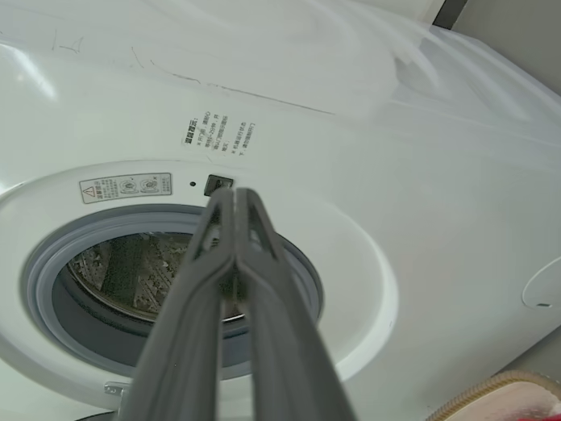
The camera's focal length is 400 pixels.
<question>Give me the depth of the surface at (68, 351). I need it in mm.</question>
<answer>Around 504 millimeters.</answer>
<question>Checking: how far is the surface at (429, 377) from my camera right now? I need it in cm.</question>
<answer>Around 58.3 centimeters.</answer>
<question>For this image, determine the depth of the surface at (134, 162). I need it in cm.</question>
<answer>Close to 31.2 centimeters.</answer>
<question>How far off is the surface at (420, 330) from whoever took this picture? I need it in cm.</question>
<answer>The camera is 49.4 centimeters from the surface at (420, 330).</answer>
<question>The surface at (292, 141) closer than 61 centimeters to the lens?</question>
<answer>yes</answer>
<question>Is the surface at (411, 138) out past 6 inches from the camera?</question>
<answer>yes</answer>
